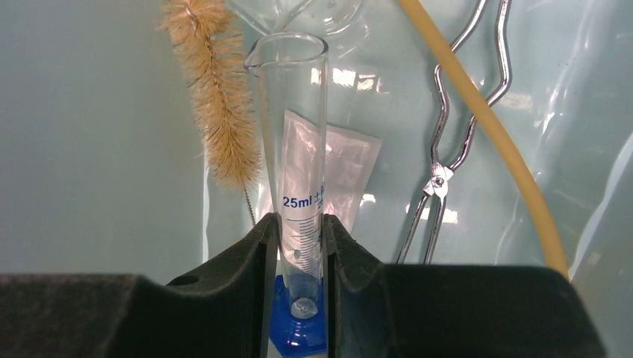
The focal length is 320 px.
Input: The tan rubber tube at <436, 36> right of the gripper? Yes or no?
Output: Yes.
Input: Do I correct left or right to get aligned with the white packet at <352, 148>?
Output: right
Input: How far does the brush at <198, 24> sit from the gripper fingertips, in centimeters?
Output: 8.9
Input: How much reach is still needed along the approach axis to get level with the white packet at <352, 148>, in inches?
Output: 2.0
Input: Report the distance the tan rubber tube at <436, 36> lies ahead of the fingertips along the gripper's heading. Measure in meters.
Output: 0.071
